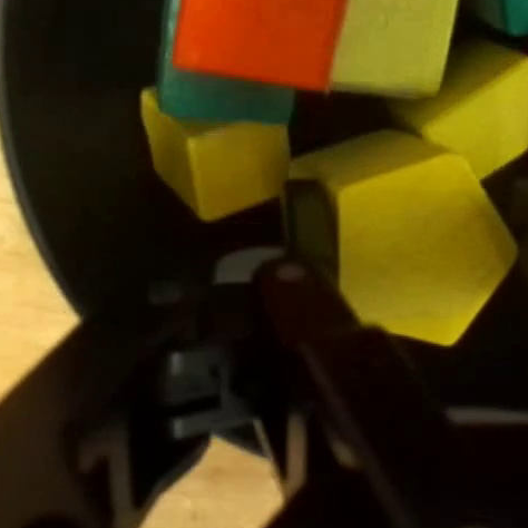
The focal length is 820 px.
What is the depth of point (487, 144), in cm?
16.9
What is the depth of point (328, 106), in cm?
20.2
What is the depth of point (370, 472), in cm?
7.7
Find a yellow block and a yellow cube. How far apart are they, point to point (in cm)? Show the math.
Yellow block: at (426, 243), depth: about 15.7 cm
Yellow cube: at (489, 115), depth: about 16.7 cm
Difference across the image: about 2.9 cm
Depth difference = 16.7 - 15.7 = 1.0 cm
Straight-line distance = sqrt(difference across the image^2 + depth difference^2) = sqrt(2.9^2 + 1.0^2) = 3.1 cm
